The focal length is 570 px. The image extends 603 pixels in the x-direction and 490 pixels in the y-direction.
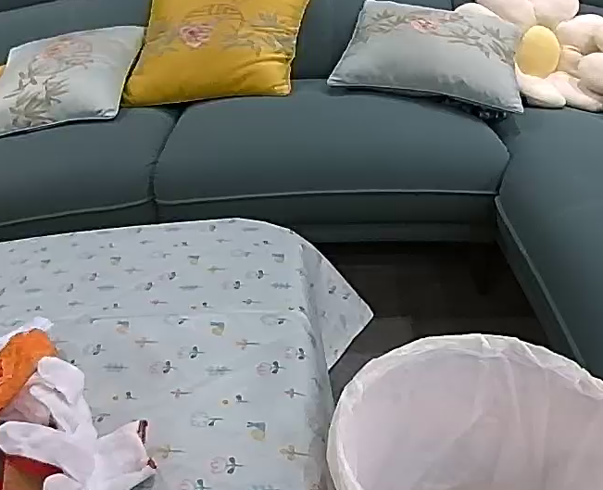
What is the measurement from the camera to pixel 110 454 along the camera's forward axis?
1.288 feet

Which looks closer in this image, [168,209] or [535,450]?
[535,450]

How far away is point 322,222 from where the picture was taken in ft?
3.806

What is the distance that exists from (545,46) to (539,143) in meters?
0.516

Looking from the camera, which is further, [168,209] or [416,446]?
[168,209]

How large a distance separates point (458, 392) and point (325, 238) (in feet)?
2.406

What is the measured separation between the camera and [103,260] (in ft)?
2.161

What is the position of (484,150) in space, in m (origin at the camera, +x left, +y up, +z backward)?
(-0.362, 0.204, -1.122)

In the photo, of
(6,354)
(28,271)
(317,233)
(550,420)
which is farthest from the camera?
(317,233)

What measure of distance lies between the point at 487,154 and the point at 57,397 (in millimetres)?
971

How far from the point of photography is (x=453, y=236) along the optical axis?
119.9cm

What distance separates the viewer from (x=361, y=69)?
4.163 feet

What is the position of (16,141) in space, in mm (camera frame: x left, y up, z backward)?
(651, 272, -1202)

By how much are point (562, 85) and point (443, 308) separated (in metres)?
0.713

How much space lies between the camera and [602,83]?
1.349m

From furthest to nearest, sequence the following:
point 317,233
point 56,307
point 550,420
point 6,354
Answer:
1. point 317,233
2. point 56,307
3. point 550,420
4. point 6,354

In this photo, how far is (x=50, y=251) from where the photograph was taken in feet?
2.263

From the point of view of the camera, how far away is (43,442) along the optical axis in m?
0.349

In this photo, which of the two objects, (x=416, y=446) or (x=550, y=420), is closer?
(x=550, y=420)

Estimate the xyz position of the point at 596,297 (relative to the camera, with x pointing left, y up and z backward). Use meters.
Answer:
(-0.401, -0.057, -0.713)

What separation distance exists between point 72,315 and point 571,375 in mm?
488

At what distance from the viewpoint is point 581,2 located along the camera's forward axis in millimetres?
1533

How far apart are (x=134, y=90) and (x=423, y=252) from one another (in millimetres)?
841
